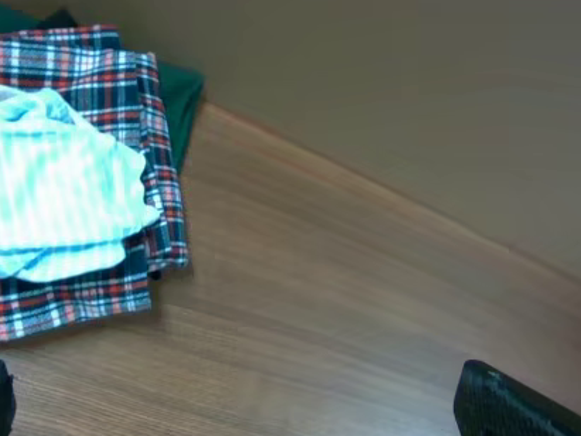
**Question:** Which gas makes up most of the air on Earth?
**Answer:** Nitrogen

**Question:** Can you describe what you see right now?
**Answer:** I see a few pieces of fabric, including a plaid one with a pale striped one on top, lying on a brown wood-grain surface, with dark shapes at the bottom corners that are probably my gripper.

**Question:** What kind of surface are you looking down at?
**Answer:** A brown wood-grain surface

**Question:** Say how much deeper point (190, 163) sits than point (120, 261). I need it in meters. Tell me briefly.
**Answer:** Close to 0.17 m.

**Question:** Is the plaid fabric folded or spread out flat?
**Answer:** It looks folded.

